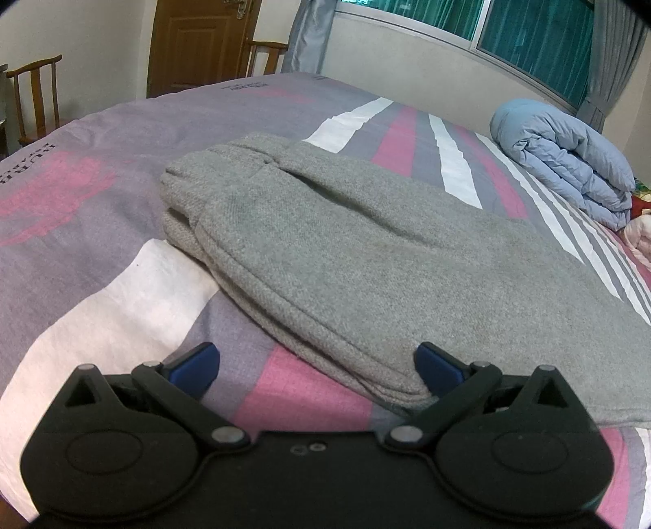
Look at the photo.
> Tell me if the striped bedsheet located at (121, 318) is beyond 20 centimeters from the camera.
nope
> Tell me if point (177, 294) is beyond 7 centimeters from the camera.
yep
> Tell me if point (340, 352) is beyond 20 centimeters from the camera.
nope
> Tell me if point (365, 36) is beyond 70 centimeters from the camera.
yep
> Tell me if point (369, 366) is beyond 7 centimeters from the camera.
yep
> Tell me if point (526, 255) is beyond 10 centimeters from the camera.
yep
